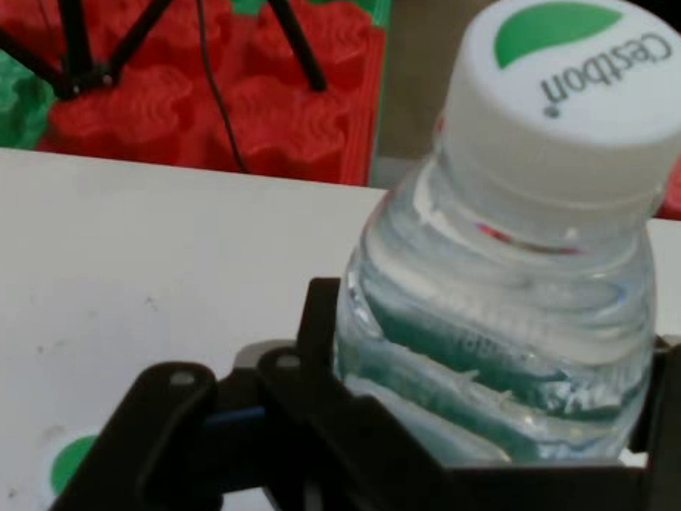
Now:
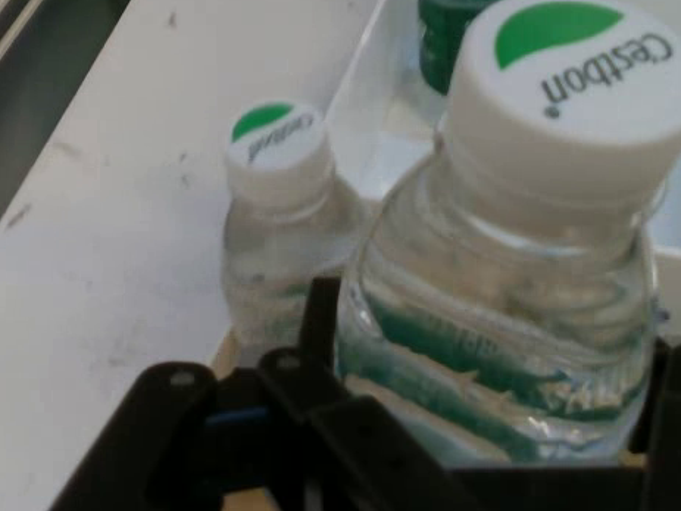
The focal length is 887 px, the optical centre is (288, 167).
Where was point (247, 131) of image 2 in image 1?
out of view
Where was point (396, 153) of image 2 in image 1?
out of view
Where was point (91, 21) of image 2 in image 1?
out of view
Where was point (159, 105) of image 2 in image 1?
out of view
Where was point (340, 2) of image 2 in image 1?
out of view
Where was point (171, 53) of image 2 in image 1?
out of view
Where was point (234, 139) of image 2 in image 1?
out of view
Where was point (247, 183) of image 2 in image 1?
out of view
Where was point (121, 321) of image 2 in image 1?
out of view
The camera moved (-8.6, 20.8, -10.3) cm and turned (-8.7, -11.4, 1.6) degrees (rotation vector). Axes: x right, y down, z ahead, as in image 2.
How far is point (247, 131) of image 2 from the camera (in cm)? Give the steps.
Match in image 1: out of view, so can't triangulate
Depth: about 25.8 cm
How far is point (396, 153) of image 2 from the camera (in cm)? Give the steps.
Match in image 1: out of view, so can't triangulate
Depth: about 50.2 cm
